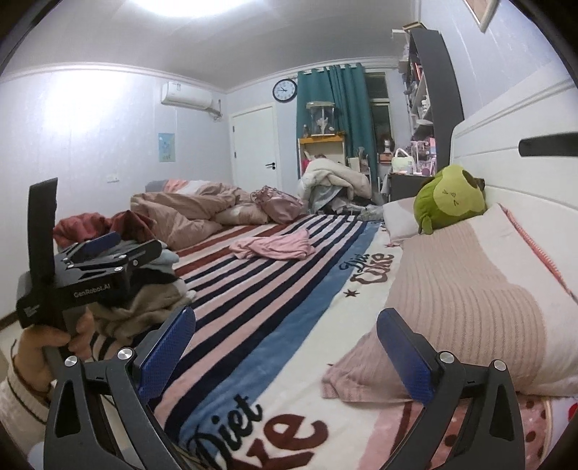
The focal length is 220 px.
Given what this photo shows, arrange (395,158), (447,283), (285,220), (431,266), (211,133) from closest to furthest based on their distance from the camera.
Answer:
(447,283)
(431,266)
(285,220)
(395,158)
(211,133)

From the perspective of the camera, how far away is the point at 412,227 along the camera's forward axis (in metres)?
0.78

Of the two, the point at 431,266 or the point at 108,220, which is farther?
the point at 431,266

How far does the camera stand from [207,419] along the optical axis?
21.1 cm

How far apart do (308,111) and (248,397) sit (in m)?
3.32

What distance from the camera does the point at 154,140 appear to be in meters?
2.29

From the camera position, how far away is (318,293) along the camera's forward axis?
0.53 metres

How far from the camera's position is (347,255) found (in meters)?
0.76

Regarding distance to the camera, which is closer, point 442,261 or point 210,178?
point 442,261

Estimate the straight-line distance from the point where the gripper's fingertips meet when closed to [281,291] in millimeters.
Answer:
437

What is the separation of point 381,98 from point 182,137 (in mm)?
2902

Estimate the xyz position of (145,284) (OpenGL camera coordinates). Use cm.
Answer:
(-30.8, -8.8, -41.6)

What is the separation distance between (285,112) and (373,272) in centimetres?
325.0

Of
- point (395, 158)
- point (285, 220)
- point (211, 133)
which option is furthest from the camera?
point (211, 133)

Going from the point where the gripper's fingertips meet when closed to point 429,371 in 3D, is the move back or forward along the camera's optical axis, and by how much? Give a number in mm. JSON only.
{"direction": "back", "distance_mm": 66}

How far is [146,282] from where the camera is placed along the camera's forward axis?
41.9cm

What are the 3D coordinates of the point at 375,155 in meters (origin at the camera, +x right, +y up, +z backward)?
(1.213, 1.193, -2.631)

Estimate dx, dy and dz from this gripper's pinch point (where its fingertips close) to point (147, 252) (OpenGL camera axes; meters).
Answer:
(-0.130, 0.029, -0.051)

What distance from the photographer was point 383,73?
2.24 m

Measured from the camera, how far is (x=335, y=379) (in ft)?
0.84

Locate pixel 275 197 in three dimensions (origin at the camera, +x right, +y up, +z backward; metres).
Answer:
(-0.052, 0.270, -1.252)

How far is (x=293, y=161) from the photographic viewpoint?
3233mm

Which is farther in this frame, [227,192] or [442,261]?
[227,192]

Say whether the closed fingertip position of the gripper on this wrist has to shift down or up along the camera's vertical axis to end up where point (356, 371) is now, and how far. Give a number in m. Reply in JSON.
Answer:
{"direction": "down", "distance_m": 0.131}

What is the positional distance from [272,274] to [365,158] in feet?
8.39

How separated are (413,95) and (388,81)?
98.7 cm

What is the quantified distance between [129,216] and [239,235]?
0.71 m
